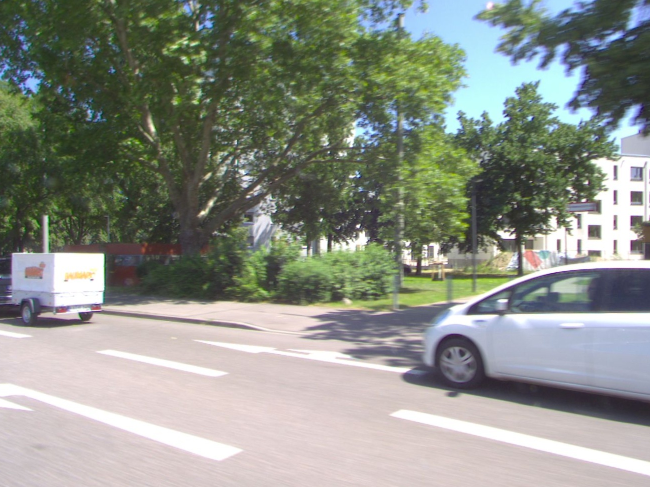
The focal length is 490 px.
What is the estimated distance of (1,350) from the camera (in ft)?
27.8

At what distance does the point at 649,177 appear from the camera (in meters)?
58.3

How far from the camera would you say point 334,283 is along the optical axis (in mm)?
15005

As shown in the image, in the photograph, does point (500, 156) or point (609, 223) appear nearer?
point (500, 156)

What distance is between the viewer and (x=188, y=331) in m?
10.7

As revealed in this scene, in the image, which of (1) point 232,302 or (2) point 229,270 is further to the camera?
(2) point 229,270

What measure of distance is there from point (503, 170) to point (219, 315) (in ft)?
89.7

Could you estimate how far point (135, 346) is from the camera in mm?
8923

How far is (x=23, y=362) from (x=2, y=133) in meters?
25.0

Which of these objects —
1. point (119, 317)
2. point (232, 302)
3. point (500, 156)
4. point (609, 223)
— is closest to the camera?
point (119, 317)

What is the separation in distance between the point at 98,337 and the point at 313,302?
6.37 m

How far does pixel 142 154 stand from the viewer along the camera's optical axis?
836 inches

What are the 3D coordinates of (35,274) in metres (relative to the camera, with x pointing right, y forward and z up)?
(-6.94, 12.22, -0.74)

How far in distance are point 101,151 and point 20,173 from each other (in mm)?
8378

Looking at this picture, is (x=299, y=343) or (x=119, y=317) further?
(x=119, y=317)

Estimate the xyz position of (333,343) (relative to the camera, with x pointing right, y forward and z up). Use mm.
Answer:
(163, 9203, -1807)

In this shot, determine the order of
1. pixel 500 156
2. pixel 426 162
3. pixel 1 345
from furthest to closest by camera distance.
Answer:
pixel 500 156 > pixel 426 162 > pixel 1 345

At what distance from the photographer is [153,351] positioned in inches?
332

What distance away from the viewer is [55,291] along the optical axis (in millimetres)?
11620

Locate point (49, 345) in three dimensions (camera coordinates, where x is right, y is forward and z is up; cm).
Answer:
(-492, 909, -177)

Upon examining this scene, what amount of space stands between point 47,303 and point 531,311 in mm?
10925

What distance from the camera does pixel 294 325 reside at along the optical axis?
1131cm

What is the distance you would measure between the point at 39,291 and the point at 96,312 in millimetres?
1322
